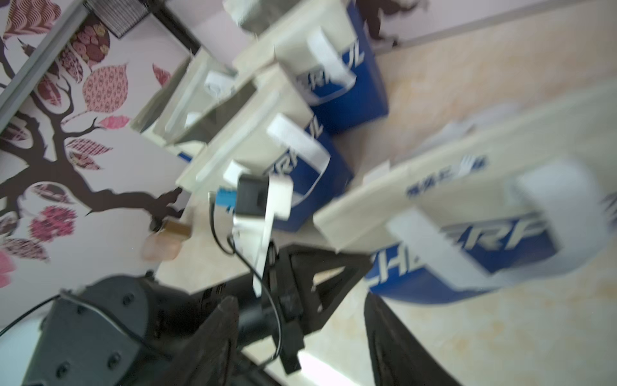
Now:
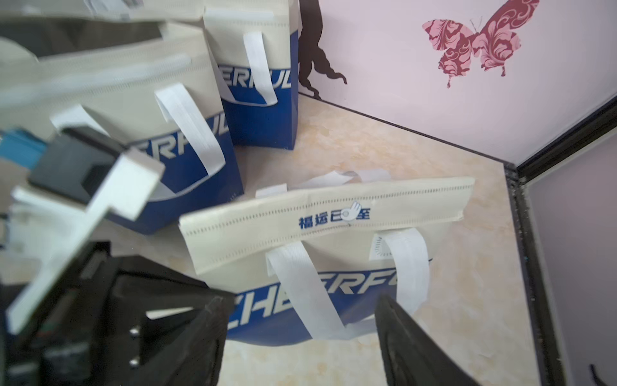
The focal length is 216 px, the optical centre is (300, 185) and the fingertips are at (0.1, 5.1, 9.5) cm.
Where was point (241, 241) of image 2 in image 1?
[361, 220]
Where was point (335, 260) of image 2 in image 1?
[461, 214]
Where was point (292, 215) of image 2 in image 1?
[398, 187]
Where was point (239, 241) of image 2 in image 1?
[360, 221]
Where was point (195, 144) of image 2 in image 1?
[305, 153]
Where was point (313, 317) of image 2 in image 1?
[451, 270]
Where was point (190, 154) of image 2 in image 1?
[302, 162]
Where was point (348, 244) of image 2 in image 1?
[473, 196]
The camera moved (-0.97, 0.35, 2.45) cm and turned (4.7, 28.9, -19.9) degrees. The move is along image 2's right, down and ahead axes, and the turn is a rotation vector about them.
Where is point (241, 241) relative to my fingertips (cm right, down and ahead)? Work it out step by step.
Same point in image 1: (361, 220)
Lens distortion: small
Without the rotation = (361, 220) rotated by (-4.7, -28.9, 19.9) degrees = (233, 238)
Parallax in x = 233 - 241 = -8 px, too small to triangulate
Estimated depth ≈ 13.6 cm
Right of the camera ≈ -3.7 cm
Down from the camera ≈ 3.3 cm
Offset = (right, down, depth) - fingertips = (-3.7, 3.3, 13.6) - (0.1, 5.1, 9.5) = (-3.8, -1.8, 4.1) cm
Is that point where the fingertips would close? no
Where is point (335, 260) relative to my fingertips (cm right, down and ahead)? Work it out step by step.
Same point in image 1: (461, 214)
Lens distortion: small, but non-square pixels can throw off triangulation
Estimated depth ≈ 16.8 cm
Right of the camera ≈ 2.7 cm
Down from the camera ≈ 5.4 cm
Offset = (right, down, depth) - fingertips = (2.7, 5.4, 16.8) - (0.1, 5.1, 9.5) = (2.6, 0.3, 7.3) cm
Is that point where the fingertips would close? no
